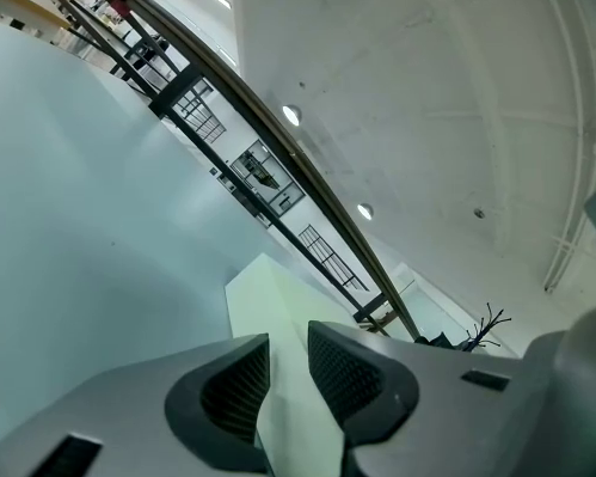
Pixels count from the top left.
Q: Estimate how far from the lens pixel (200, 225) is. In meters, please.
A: Around 0.23 meters.
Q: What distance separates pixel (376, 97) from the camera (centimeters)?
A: Around 256 centimeters.
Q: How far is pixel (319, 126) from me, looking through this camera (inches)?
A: Around 169 inches.
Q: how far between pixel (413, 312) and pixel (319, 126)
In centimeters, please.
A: Around 578 centimeters.
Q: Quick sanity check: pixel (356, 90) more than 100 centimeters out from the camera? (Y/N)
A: Y.
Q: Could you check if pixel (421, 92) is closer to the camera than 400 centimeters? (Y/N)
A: Y.
